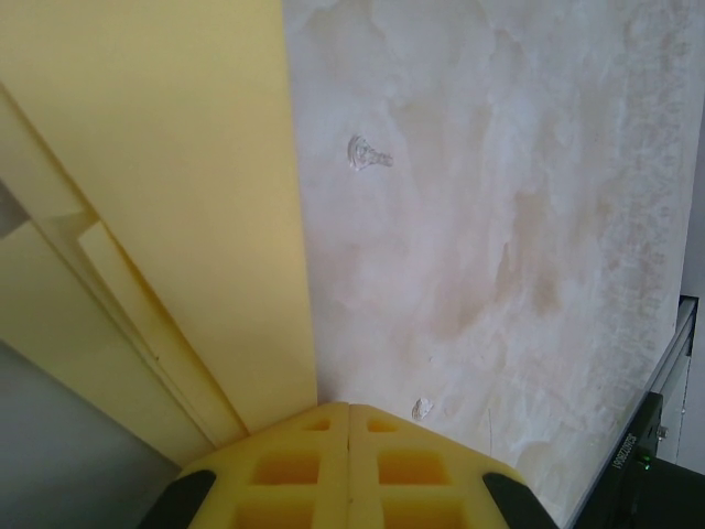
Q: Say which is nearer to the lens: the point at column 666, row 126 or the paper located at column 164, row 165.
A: paper located at column 164, row 165
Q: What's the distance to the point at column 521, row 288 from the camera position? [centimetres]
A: 15.7
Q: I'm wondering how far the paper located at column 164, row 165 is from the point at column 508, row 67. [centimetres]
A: 11.2
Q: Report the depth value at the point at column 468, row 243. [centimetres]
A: 12.6
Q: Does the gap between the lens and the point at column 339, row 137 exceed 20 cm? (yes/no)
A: No.
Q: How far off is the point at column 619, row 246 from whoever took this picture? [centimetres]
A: 24.4
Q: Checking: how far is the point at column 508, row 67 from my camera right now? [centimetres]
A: 12.9
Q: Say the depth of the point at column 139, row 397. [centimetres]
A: 6.3
